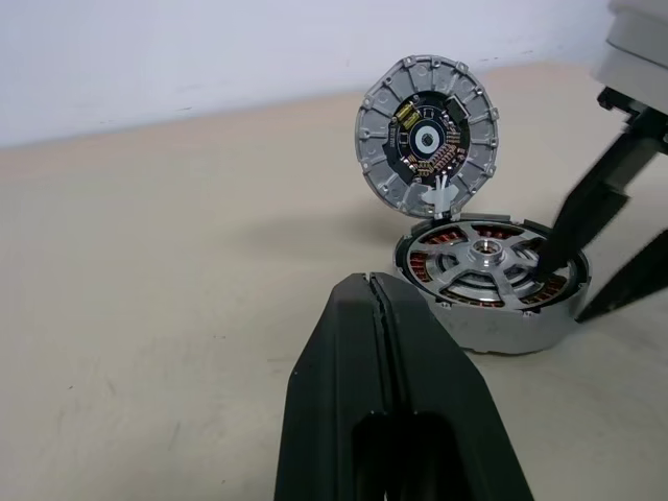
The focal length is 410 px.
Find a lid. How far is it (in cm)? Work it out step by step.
Location: (425, 127)
Edge pixels: (423, 217), (429, 56)
Span in pixels = sqrt((429 - 423)**2 + (217 - 56)**2) = 161 px
Actual span ~ 8.9 cm
Depth = focal length * actual span / span in pixels = 410 * 8.9 / 161 = 22.7 cm
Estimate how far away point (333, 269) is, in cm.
26.4
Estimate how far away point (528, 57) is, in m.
0.763
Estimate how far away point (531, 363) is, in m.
0.182
